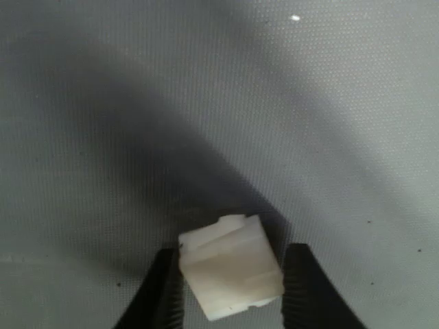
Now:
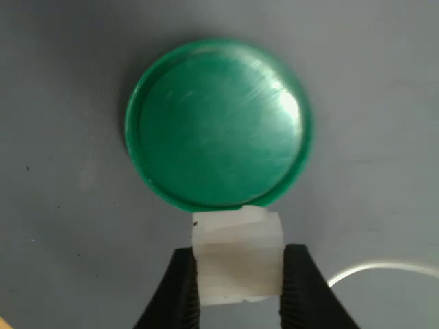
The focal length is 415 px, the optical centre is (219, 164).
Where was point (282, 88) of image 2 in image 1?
out of view
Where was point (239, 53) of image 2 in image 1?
out of view
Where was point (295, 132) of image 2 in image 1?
out of view
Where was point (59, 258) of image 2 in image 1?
out of view
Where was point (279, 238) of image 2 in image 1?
moved
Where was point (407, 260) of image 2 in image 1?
out of view
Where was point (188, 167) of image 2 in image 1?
out of view
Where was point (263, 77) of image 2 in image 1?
out of view
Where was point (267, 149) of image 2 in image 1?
out of view
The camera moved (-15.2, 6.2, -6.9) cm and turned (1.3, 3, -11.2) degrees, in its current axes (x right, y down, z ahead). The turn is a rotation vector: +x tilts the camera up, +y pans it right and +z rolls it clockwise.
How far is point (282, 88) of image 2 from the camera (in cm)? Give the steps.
Same point in image 1: out of view, so can't triangulate
Depth ≈ 19.3 cm
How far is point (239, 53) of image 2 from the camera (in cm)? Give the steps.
Same point in image 1: out of view, so can't triangulate
Depth ≈ 18.5 cm
